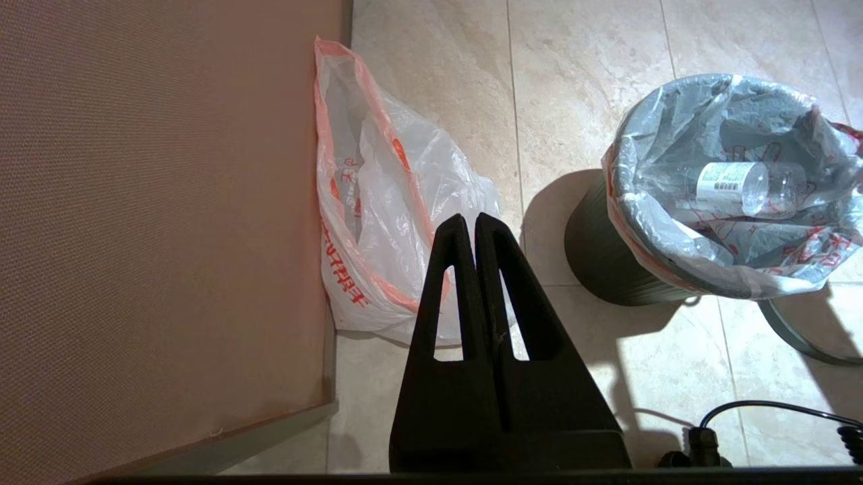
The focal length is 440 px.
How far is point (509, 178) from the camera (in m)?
0.774
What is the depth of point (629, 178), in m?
0.444
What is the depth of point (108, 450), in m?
0.200
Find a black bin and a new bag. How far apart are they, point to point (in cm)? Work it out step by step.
Black bin: pixel (607, 263), depth ≈ 58.4 cm
New bag: pixel (391, 201), depth ≈ 58.1 cm
Difference in the image plane ≈ 29.7 cm
Depth difference = 58.4 - 58.1 = 0.3 cm
Distance = √(difference in the image plane² + depth difference²) = √(29.7² + 0.3²) = 29.7 cm
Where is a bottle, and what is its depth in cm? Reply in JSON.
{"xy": [735, 184], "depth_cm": 50.2}
